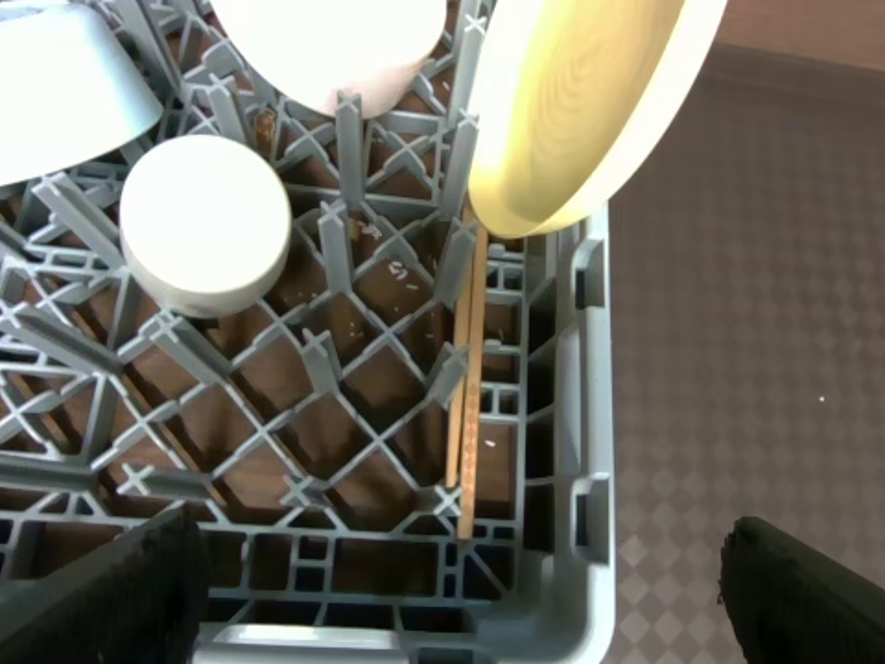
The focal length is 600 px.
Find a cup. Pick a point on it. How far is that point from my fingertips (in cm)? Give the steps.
Where the fingertips would meet: pixel (459, 545), depth ≈ 9.5 cm
Cup: pixel (203, 220), depth ≈ 21.4 cm
Forward = object depth - fingertip depth = 21.4 - 9.5 = 11.9 cm
Right of the fingertips ≈ -9.3 cm
Down from the fingertips ≈ -7.4 cm
Straight-line distance = sqrt(forward^2 + right^2 + down^2) = sqrt(11.9^2 + (-9.3)^2 + (-7.4)^2) = 16.8 cm
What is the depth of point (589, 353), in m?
0.231
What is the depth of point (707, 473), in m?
0.320
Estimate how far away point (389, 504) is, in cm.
29.1
